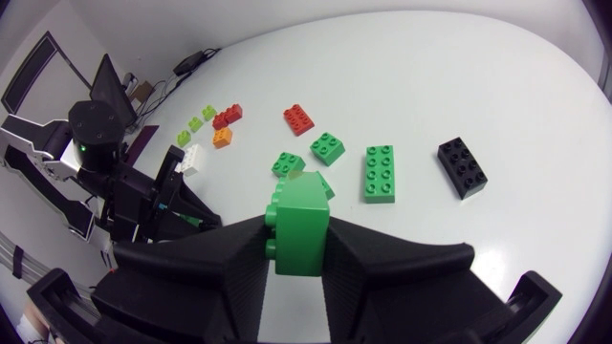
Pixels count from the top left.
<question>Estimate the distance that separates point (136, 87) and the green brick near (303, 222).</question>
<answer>277.8cm</answer>
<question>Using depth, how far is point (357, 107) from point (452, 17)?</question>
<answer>43.1cm</answer>
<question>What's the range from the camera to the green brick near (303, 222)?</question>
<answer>7.6cm</answer>
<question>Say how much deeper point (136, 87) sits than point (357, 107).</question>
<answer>160.2cm</answer>
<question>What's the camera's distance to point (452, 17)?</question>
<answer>36.2cm</answer>
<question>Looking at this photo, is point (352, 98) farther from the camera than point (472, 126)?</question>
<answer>Yes</answer>
